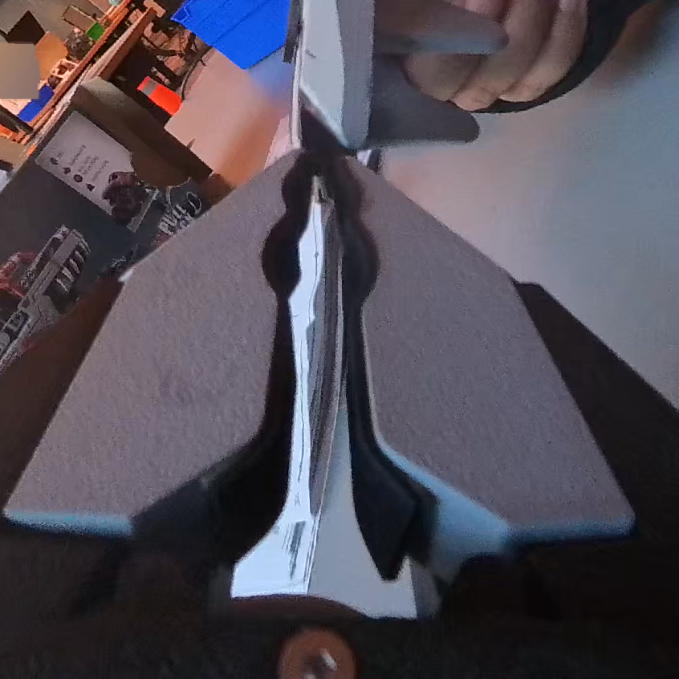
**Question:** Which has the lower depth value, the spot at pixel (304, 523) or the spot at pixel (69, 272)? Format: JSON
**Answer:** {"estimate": "spot at pixel (304, 523)"}

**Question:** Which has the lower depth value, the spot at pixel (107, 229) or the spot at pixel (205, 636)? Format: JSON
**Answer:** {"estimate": "spot at pixel (205, 636)"}

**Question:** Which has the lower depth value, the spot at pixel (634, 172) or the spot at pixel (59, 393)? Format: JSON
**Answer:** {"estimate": "spot at pixel (59, 393)"}

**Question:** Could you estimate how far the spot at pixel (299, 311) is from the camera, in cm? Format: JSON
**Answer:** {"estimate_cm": 29.2}

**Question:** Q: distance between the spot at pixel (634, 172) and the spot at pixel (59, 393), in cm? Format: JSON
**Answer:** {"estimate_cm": 21.1}

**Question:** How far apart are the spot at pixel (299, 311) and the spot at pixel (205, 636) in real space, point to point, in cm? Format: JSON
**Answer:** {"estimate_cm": 23.9}

